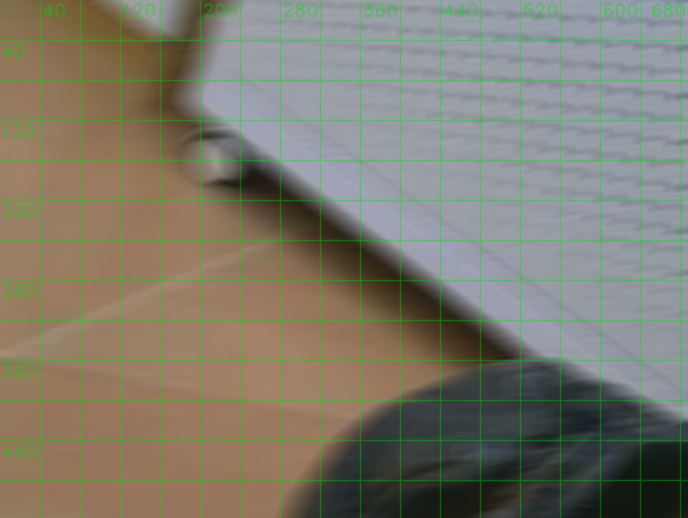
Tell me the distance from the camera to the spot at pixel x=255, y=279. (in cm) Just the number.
80.3
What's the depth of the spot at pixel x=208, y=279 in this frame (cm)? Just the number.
77.6
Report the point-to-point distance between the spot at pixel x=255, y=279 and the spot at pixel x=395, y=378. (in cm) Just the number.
14.0
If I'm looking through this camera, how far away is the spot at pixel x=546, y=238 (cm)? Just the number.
73.9
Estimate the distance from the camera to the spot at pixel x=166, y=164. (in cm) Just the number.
89.6
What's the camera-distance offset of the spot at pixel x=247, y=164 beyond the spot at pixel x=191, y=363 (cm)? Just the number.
20.6
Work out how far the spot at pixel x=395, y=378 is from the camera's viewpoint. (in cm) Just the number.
77.7
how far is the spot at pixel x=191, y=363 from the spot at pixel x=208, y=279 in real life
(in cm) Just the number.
10.7
